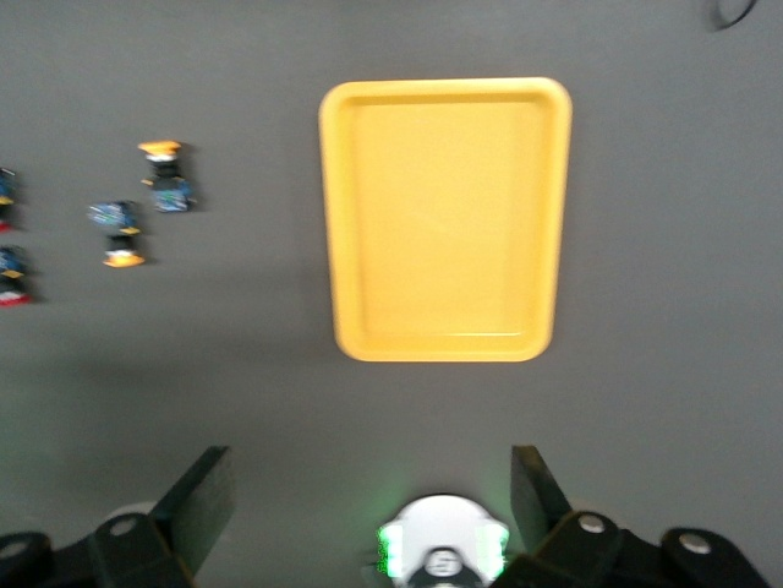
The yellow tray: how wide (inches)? around 10.6 inches
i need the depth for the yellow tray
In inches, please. around 21.7 inches
